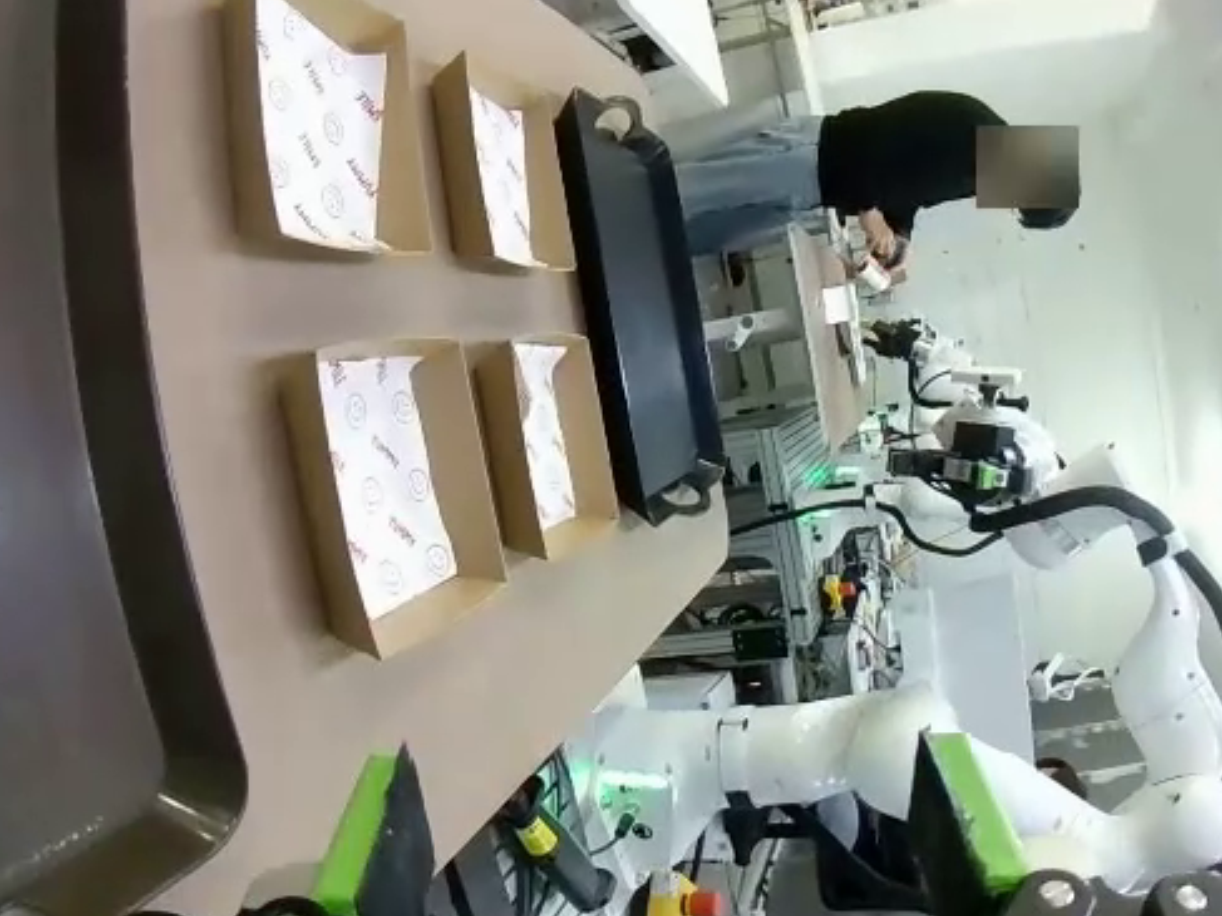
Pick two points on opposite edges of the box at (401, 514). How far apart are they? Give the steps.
Actual size ≈ 15.1 cm
Edges: (367, 345), (426, 637)
Size in the image = √((426 − 367)² + (637 − 345)²) = 298 px
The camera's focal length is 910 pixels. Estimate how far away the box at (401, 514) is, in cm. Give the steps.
Distance from the camera = focal length × actual size ÷ size in the image = 910 × 15.1 ÷ 298 = 46.1 cm
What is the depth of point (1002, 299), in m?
4.28
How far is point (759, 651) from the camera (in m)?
2.56
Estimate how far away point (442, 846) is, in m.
0.45
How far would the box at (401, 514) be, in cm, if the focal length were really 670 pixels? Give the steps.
Distance from the camera = focal length × actual size ÷ size in the image = 670 × 15.1 ÷ 298 = 33.9 cm
